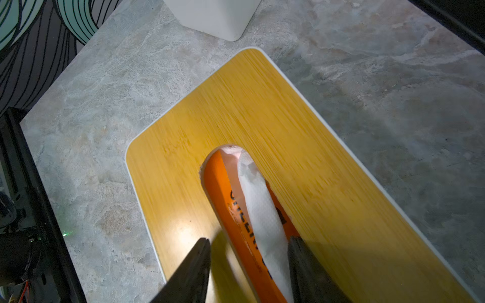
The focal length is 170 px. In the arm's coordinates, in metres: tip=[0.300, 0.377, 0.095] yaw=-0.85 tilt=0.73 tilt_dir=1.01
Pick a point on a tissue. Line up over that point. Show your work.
Tissue: pixel (260, 209)
Where the gripper would land: (247, 246)
Error right in the picture ~ 0.008 m
Error up in the picture ~ 0.018 m
Picture right, in the arm's axes = (cos(yaw), sin(yaw)) = (cos(-0.85), sin(-0.85)) = (0.660, -0.751)
Picture up, in the arm's axes = (-sin(yaw), cos(yaw)) = (0.751, 0.660)
Move = error right * picture right + error up * picture up = 0.008 * (0.660, -0.751) + 0.018 * (0.751, 0.660) = (0.019, 0.006) m
Target = tip + move = (0.300, 0.377) + (0.019, 0.006) = (0.319, 0.383) m
Length of the move = sqrt(0.019**2 + 0.006**2) = 0.01992 m
Lined up before the move (within 0.02 m)? 0.01992 < 0.02, so yes
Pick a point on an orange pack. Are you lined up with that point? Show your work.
Orange pack: pixel (223, 209)
Where the gripper would land: (247, 246)
Error right in the picture ~ -0.017 m
Error up in the picture ~ 0.017 m
Picture right, in the arm's axes = (cos(yaw), sin(yaw)) = (cos(-0.85), sin(-0.85)) = (0.660, -0.751)
Picture up, in the arm's axes = (-sin(yaw), cos(yaw)) = (0.751, 0.660)
Move = error right * picture right + error up * picture up = -0.017 * (0.660, -0.751) + 0.017 * (0.751, 0.660) = (0.002, 0.024) m
Target = tip + move = (0.300, 0.377) + (0.002, 0.024) = (0.302, 0.401) m
Length of the move = sqrt(0.002**2 + 0.024**2) = 0.024 m
Lined up (within 0.02 m)? 0.024 >= 0.02, so no
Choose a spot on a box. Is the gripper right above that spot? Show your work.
Box: pixel (263, 105)
Where the gripper would land: (247, 246)
Error right in the picture ~ 0.009 m
Error up in the picture ~ 0.080 m
Picture right, in the arm's axes = (cos(yaw), sin(yaw)) = (cos(-0.85), sin(-0.85)) = (0.660, -0.751)
Picture up, in the arm's axes = (-sin(yaw), cos(yaw)) = (0.751, 0.660)
Move = error right * picture right + error up * picture up = 0.009 * (0.660, -0.751) + 0.080 * (0.751, 0.660) = (0.066, 0.046) m
Target = tip + move = (0.300, 0.377) + (0.066, 0.046) = (0.366, 0.423) m
Length of the move = sqrt(0.066**2 + 0.046**2) = 0.080 m
Lined up (within 0.02 m)? 0.080 >= 0.02, so no
